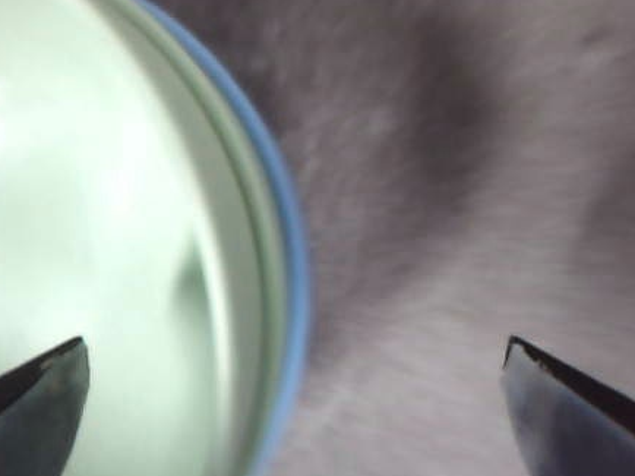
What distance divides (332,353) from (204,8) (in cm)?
10.6

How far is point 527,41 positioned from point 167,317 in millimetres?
121

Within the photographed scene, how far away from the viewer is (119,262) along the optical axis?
18.9 centimetres

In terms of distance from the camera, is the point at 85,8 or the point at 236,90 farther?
the point at 236,90

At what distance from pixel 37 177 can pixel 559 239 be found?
144 mm

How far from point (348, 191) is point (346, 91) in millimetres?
27

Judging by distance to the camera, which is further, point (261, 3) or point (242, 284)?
point (261, 3)

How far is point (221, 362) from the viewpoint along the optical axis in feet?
0.37

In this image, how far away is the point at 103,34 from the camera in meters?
0.11

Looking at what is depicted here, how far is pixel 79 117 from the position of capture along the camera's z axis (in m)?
0.18

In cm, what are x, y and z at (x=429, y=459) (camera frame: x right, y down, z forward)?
(3.1, 6.1, 18.4)

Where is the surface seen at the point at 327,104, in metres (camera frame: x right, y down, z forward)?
(0.003, -0.037, 0.182)

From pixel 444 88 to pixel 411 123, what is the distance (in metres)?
0.01

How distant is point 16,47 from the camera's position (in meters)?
0.16

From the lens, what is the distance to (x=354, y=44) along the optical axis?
0.18m

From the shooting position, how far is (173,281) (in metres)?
0.18

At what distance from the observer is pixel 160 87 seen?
11.1cm

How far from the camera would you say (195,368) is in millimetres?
175

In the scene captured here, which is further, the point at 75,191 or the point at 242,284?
the point at 75,191

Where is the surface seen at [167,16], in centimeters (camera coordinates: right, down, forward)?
(-4.3, -6.3, 18.6)

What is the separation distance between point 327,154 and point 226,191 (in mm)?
71
